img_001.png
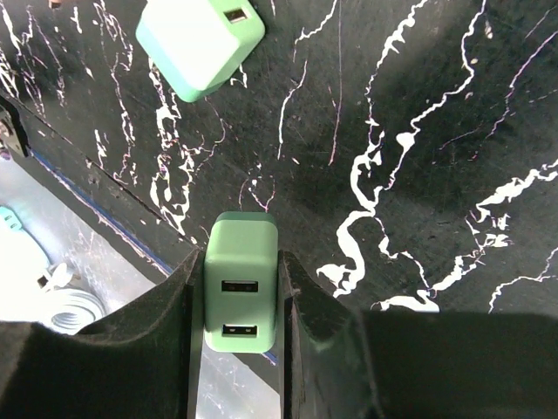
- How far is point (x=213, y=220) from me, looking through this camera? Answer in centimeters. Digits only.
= 27
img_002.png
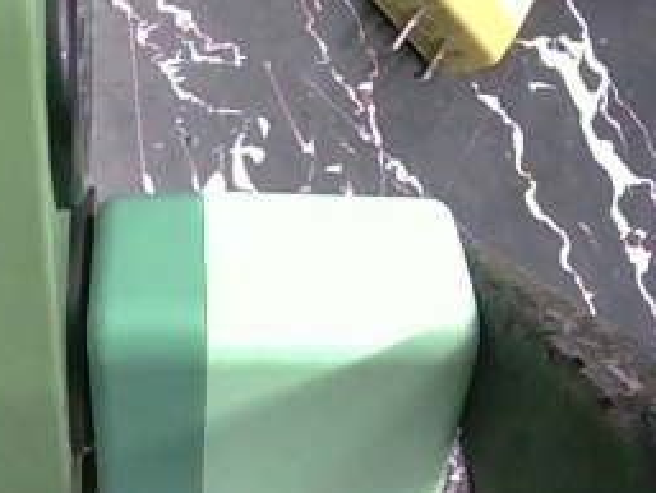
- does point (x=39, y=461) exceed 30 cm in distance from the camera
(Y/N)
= N
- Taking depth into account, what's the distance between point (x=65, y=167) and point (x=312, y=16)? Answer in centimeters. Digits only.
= 21
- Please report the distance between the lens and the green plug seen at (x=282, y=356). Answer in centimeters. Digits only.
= 13
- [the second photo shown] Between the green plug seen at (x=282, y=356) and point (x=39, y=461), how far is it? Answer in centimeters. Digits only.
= 3
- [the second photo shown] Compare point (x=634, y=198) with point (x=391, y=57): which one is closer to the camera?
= point (x=391, y=57)
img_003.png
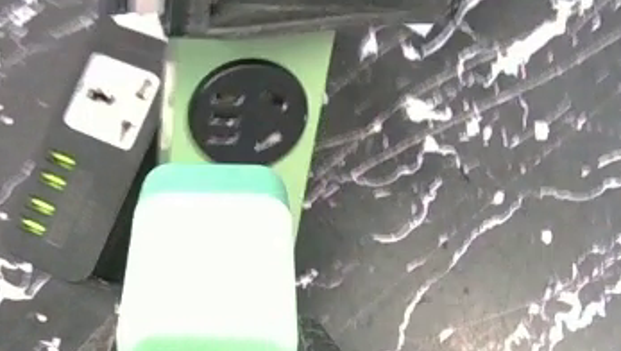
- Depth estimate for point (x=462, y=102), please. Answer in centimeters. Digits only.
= 37
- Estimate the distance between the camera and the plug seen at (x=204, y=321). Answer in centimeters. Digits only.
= 11
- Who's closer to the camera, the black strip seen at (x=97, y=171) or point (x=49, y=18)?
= black strip seen at (x=97, y=171)
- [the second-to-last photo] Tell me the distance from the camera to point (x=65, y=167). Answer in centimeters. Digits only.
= 11
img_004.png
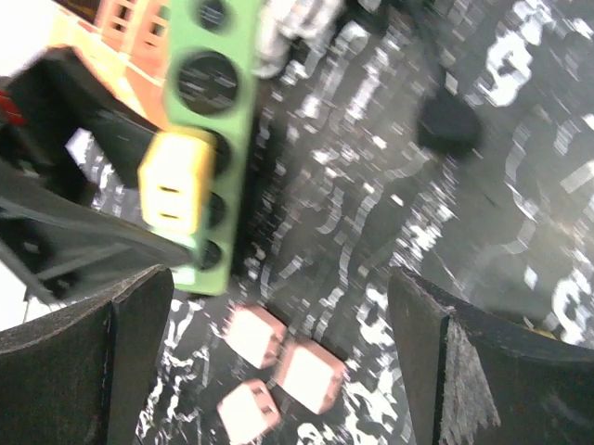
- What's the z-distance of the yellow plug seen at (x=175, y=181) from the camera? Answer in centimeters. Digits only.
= 20
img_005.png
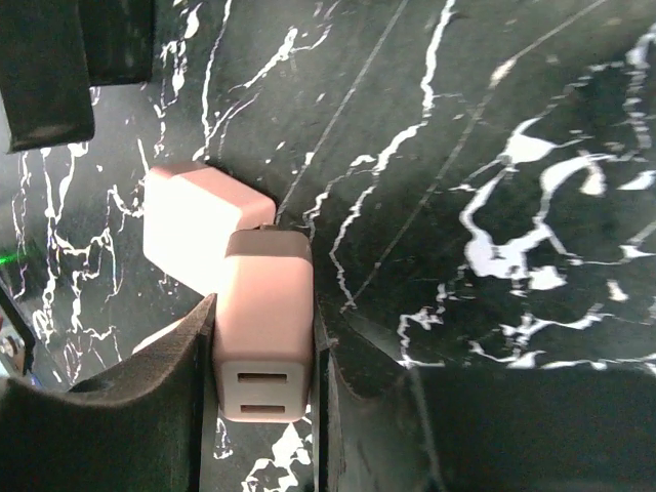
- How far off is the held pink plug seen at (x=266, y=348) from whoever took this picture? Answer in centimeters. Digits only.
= 11
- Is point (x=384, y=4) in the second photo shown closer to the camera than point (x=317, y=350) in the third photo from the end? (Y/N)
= N
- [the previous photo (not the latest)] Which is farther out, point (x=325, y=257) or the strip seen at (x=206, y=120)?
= point (x=325, y=257)
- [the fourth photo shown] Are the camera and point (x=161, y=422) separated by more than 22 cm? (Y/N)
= Y
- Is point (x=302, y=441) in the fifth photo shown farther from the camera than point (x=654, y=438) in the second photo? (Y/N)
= Y
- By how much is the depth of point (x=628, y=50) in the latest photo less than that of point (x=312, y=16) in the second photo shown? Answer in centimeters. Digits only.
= 22
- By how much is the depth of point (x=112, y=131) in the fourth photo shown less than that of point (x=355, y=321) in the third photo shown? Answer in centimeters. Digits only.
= 8
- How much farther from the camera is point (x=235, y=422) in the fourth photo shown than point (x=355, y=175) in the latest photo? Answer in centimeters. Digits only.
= 21
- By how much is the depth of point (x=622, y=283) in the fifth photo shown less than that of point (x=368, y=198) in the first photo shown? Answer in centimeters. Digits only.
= 7
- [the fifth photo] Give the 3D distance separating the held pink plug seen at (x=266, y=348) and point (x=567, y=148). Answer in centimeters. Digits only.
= 9
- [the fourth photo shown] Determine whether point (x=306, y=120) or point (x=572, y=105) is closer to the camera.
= point (x=572, y=105)
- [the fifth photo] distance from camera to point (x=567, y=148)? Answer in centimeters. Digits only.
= 11
